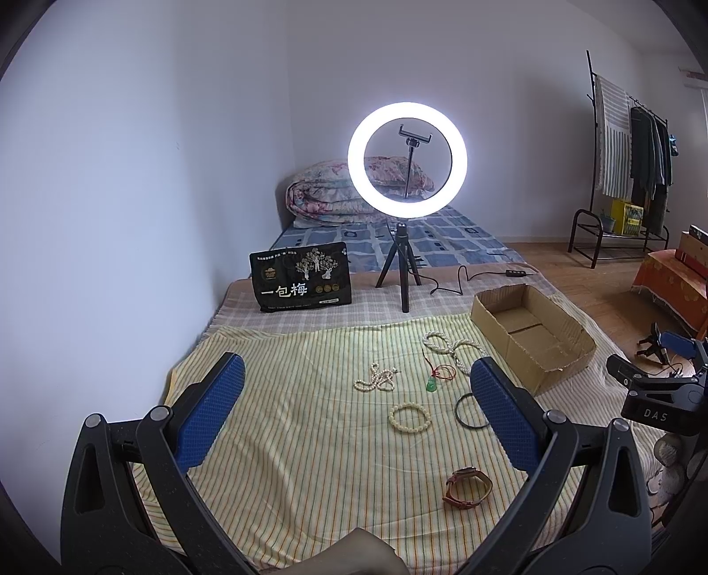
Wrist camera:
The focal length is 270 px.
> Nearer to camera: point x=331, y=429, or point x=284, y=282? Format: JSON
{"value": "point x=331, y=429"}
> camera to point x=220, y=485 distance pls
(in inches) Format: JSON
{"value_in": 10.0}
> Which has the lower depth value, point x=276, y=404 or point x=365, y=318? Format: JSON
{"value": "point x=276, y=404"}
